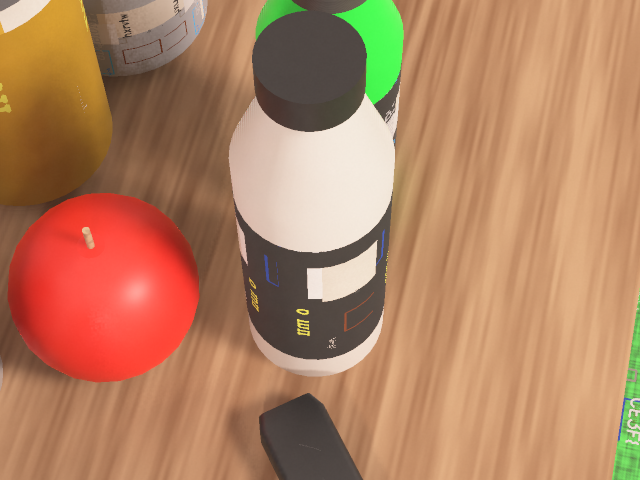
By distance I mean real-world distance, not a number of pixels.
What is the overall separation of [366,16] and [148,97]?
0.150 meters

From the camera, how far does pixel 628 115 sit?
20.97 inches

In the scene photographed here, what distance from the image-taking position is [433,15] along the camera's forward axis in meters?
0.557

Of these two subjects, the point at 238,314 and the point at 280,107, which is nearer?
the point at 280,107

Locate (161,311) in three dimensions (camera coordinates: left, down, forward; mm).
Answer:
(52, 23, 443)

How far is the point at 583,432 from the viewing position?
0.470m

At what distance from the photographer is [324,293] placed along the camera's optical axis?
1.389 feet

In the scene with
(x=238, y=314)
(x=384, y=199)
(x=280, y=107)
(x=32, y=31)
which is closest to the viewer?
(x=280, y=107)

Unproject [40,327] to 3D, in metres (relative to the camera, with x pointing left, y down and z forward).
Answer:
(0.090, 0.028, 0.441)

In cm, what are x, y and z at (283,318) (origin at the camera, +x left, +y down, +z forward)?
(1.2, 2.6, 44.4)

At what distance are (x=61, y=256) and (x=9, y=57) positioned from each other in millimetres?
65

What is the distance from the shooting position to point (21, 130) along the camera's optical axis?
46.7cm

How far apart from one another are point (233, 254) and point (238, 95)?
7.1 cm

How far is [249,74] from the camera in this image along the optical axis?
21.40 inches

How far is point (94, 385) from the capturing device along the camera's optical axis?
0.480m

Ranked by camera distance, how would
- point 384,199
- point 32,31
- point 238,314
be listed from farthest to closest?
point 238,314 > point 32,31 > point 384,199

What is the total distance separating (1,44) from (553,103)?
221mm

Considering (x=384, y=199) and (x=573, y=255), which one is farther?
(x=573, y=255)

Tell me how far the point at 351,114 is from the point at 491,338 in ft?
0.502

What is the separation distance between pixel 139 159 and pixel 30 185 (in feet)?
0.154

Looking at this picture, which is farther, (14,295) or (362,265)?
(14,295)

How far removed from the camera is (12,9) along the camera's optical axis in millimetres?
422

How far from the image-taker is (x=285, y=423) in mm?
457
